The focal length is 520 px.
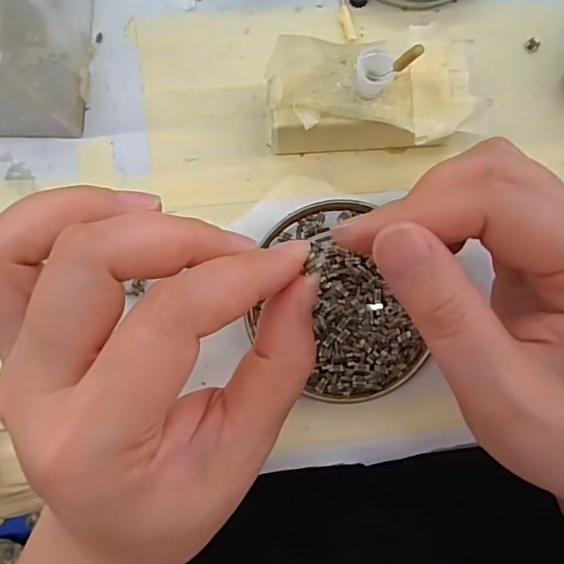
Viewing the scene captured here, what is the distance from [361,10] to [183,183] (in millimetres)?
116

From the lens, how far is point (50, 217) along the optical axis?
0.137 metres

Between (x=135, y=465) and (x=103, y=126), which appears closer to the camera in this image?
(x=135, y=465)

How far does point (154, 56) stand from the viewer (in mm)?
232

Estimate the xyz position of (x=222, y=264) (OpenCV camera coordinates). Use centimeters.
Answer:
(-1.5, -0.5, 13.7)

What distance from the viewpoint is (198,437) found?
6.03 inches

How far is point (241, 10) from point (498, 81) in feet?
0.406

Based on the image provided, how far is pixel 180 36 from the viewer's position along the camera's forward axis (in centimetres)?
23.3

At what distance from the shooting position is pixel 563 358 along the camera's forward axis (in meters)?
0.144

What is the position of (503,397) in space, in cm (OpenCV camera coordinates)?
(5.9, 3.0, 13.9)

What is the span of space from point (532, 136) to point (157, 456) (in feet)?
0.656

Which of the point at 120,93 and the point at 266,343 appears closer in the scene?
the point at 266,343

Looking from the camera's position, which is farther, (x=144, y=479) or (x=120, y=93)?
(x=120, y=93)

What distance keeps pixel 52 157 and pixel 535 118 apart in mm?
216

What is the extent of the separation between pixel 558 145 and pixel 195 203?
0.541ft

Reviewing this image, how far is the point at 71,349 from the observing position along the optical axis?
13.0 centimetres

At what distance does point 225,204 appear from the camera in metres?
0.225

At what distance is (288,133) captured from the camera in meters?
0.200

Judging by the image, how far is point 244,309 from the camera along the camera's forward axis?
13.8 cm

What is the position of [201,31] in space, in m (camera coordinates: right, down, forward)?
(-0.037, -0.116, 0.234)

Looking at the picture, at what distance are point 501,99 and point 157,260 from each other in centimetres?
17.8
